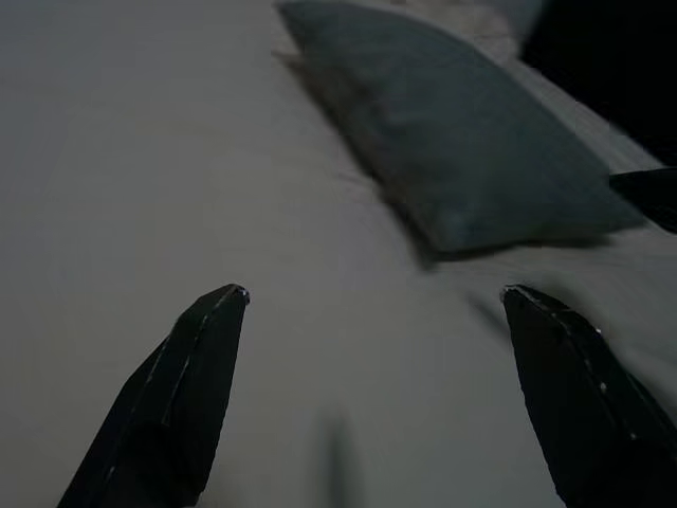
**Please tell me whether point 370,93 or point 433,239 is farther from the camera.**
Point 370,93

**Need depth of the pillow near 465,137 from the camera.**
12.8 in

**I want to know how far point 236,150 is from the camera.**
13.9 in

**Depth to point 303,167, please.**
13.9 in

**What is the depth value of point 561,82?**
36.4 in

**what is distance between the pillow near 465,137 and point 370,93**
3.9 in

**Taking 2 in as the threshold, is point 202,386 beyond it from the camera? Write 1 for yes and 0 for no.**
1

